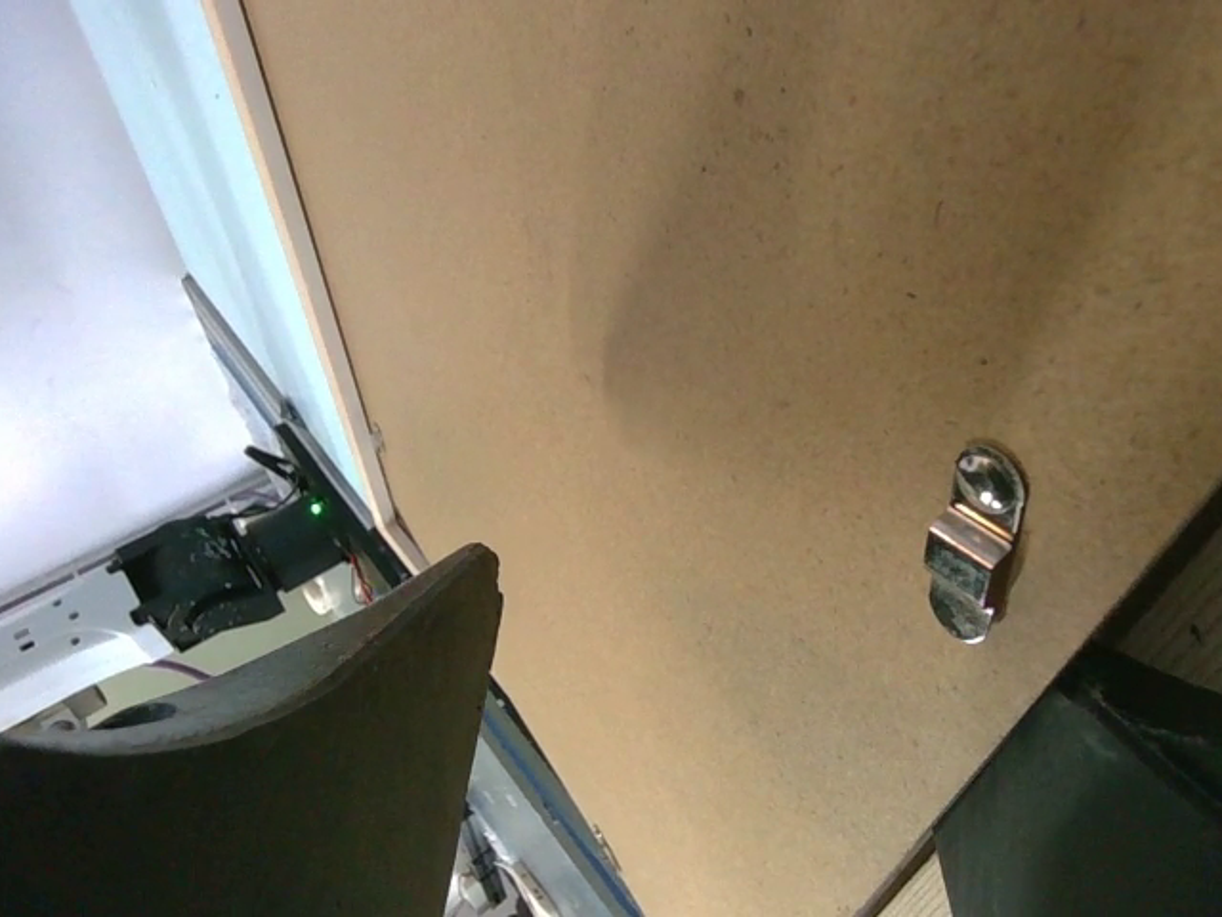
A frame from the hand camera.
Prompt: need width of the metal clip seen at 970,549
No need to be exact.
Response: A gripper closing on the metal clip seen at 970,549 needs an opening of about 0.01 m.

Prompt: Depth to the plain brown backing board seen at 751,247, please. No need to be exact.
Response: The distance between the lens and the plain brown backing board seen at 751,247 is 0.12 m.

